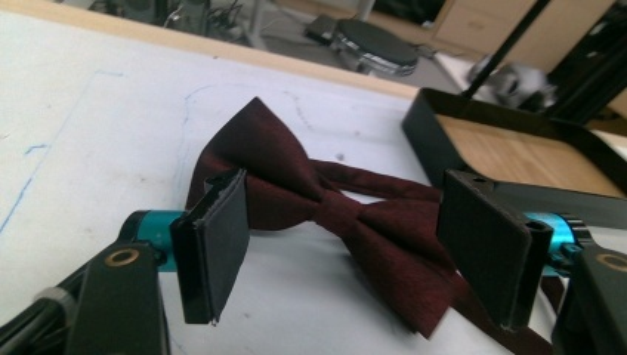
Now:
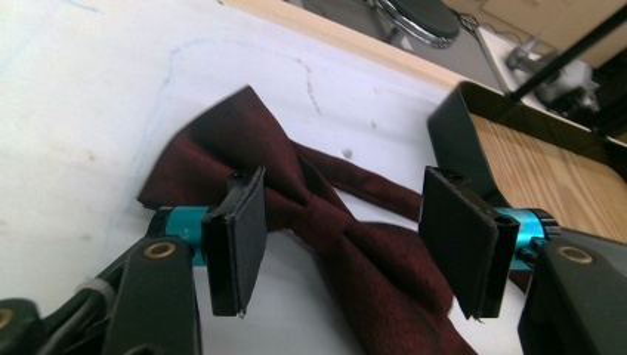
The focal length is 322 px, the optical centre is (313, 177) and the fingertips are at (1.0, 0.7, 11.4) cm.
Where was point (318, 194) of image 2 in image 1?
[330, 189]
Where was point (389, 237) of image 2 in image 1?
[398, 214]
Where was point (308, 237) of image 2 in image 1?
[329, 226]
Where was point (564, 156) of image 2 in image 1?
[521, 137]
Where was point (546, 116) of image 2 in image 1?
[498, 107]
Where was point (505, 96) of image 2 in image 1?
[458, 96]
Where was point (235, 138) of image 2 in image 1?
[253, 149]
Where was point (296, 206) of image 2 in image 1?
[312, 203]
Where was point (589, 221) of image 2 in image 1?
[552, 184]
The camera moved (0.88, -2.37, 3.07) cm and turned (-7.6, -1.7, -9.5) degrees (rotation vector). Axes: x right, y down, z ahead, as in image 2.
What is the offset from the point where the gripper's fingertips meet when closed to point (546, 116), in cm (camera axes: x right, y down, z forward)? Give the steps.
Match in image 1: (498, 107)
Lens distortion: small
With the camera's turn undone = (498, 107) rotated by (7.6, 1.7, 9.5) degrees = (530, 94)
Parallax in y = 94 - 116 = -22 px
Pixels from centre = 94 - 177 = -83 px
Depth = (focal length * move down - pixels from centre * move ahead) / parallax = (322 * (-2.37) - (-83) * 3.07) / (-22) = (-763.14 - (-254.81)) / (-22) = -508.33 / (-22) = 23.1 cm
Right of the camera ~ 16.9 cm
Down from the camera ~ -4.5 cm
Offset = (right, down, depth) - fingertips = (16.9, -4.5, 23.1) - (1.0, 0.7, 11.4) = (15.9, -5.2, 11.7) cm
Between the fingers? no
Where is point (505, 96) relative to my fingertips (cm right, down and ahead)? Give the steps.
Match in image 1: (458, 96)
Lens distortion: small
With the camera's turn undone = (458, 96) rotated by (7.6, 1.7, 9.5) degrees = (491, 75)
Parallax in y = 75 - 96 = -21 px
Pixels from centre = 75 - 177 = -102 px
Depth = (focal length * move down - pixels from centre * move ahead) / parallax = (322 * (-2.37) - (-102) * 3.07) / (-21) = (-763.14 - (-313.14)) / (-21) = -450 / (-21) = 21.4 cm
Right of the camera = (x - centre x) * depth / focal length = (505 - 313) * 21.4 / 322 = 12.8 cm
Down from the camera = (y - centre y) * depth / focal length = (96 - 177) * 21.4 / 322 = -5.4 cm
Offset = (right, down, depth) - fingertips = (12.8, -5.4, 21.4) - (1.0, 0.7, 11.4) = (11.8, -6.1, 10.0) cm
Between the fingers? no
